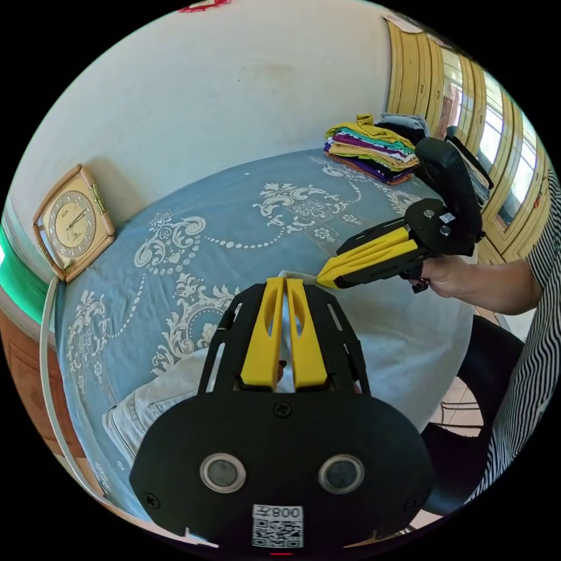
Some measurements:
**Point column 321, row 251 is how far from the camera? Round it.**
Around 43 cm

**Looking at this photo, would you say point column 239, row 214 is nearer to the camera than point column 329, row 181?**
Yes

**Checking: how far is point column 362, row 158 from my camera right now? Round it.**
Around 69 cm

**How far would I have to move to get from point column 248, row 156 to point column 330, row 158 in a straight line? Round it.**
Around 51 cm

**I'm trying to figure out if point column 208, row 149 or point column 330, row 158 is closer to the camera. Which?**
Point column 208, row 149

**distance camera point column 248, row 156
Round it.**
Around 81 cm

**What is the direct line distance between point column 362, row 158 and point column 208, row 149? Round it.**
Around 82 cm

